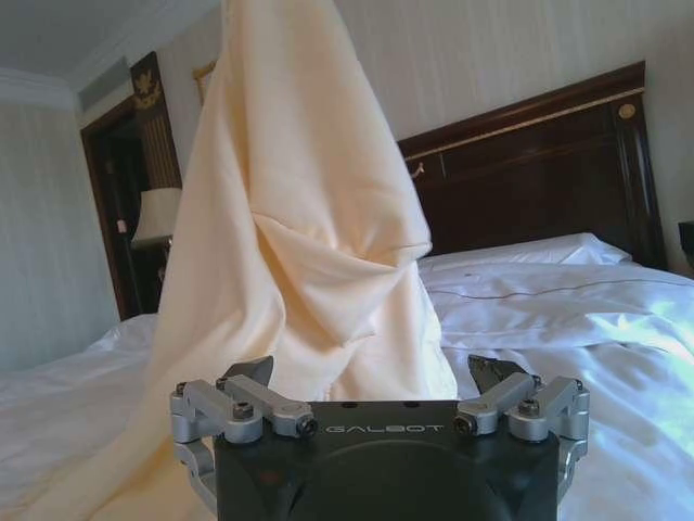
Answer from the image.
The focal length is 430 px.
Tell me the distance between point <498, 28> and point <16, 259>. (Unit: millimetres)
3397 millimetres
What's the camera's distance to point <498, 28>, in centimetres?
163 centimetres
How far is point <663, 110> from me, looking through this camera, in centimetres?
139 centimetres
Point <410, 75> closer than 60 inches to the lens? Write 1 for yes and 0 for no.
0
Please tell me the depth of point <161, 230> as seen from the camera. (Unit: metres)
2.45 metres
